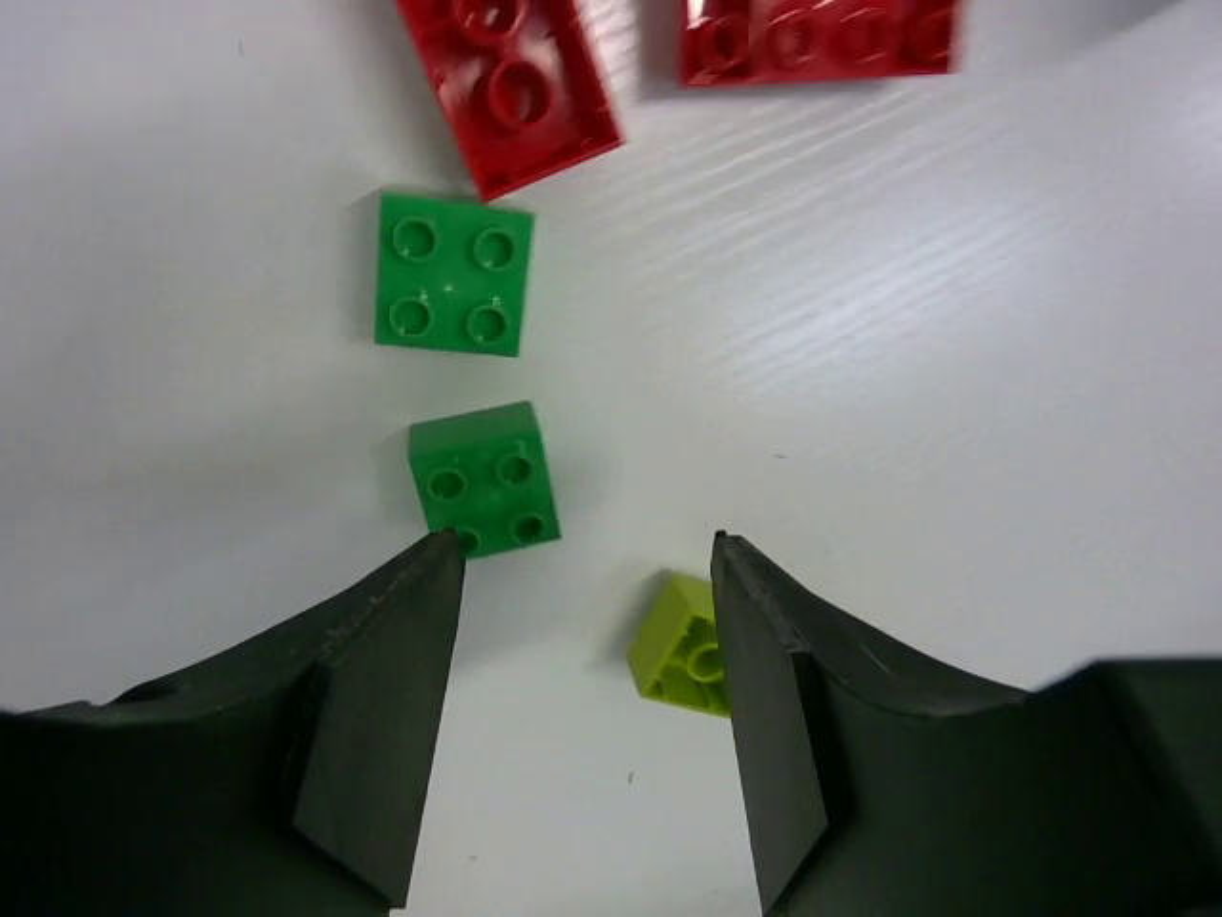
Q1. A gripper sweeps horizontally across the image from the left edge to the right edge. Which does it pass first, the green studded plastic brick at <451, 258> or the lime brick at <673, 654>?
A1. the green studded plastic brick

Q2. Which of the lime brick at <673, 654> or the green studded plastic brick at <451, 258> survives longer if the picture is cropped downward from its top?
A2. the lime brick

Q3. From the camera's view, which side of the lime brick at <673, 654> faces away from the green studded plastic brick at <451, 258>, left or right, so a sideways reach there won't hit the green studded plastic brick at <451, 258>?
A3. right

